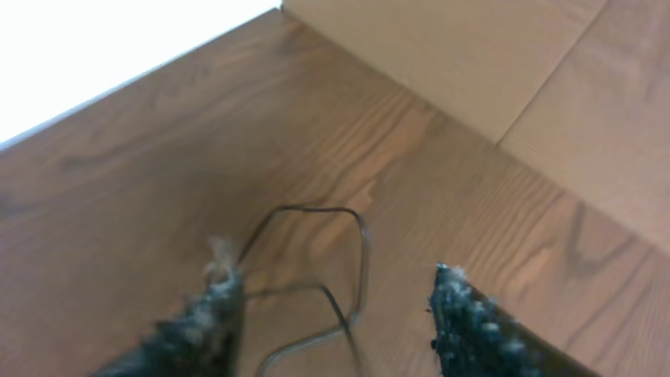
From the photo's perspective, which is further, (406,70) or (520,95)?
(406,70)

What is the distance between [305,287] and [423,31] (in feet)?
1.103

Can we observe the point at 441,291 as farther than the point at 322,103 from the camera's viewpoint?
No

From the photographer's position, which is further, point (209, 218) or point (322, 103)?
point (322, 103)

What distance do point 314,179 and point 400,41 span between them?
0.223m

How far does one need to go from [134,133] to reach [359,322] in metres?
0.345

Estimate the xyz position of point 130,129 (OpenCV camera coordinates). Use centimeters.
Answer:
(-25.0, -7.2, 41.8)

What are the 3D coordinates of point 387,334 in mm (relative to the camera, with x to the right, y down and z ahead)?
(52, 137, 315)

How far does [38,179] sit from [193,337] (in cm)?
43.0

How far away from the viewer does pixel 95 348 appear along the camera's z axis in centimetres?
29.0

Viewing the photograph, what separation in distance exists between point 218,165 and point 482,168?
325 mm

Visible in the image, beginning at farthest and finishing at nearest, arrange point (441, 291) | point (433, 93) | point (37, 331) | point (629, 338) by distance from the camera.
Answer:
1. point (433, 93)
2. point (629, 338)
3. point (37, 331)
4. point (441, 291)

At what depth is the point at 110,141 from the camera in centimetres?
40.6

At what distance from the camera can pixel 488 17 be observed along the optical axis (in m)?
0.362

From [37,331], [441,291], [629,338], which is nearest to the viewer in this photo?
[441,291]

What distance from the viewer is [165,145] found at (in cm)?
41.0

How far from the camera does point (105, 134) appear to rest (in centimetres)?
41.1

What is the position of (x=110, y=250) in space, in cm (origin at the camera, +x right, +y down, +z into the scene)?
(-22.1, 6.4, 33.7)

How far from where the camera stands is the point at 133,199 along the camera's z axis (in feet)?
1.208

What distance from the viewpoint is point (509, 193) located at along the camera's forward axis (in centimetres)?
41.1

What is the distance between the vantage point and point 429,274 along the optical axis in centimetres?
34.8

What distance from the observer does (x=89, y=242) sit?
33.9 cm

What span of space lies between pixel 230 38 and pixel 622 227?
1.935 feet
